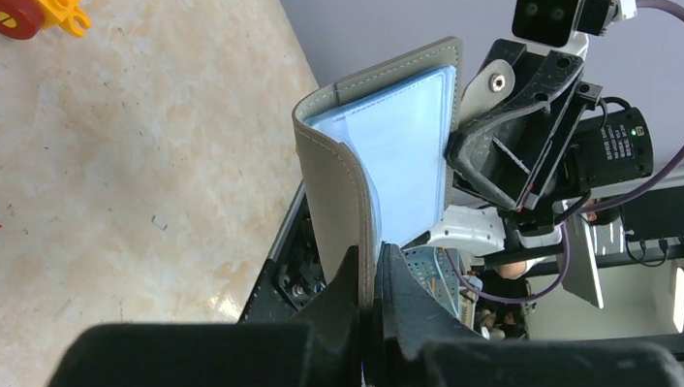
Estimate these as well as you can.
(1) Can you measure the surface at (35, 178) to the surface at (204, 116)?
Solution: About 6.7 inches.
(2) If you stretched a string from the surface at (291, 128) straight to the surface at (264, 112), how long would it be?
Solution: About 2.4 inches.
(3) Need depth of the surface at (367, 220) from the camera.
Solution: About 4.4 inches.
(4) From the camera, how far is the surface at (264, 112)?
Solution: About 20.1 inches.
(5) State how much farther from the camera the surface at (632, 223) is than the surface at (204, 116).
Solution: About 16.4 inches.
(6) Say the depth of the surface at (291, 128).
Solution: About 22.3 inches.
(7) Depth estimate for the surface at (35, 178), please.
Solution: About 10.2 inches.
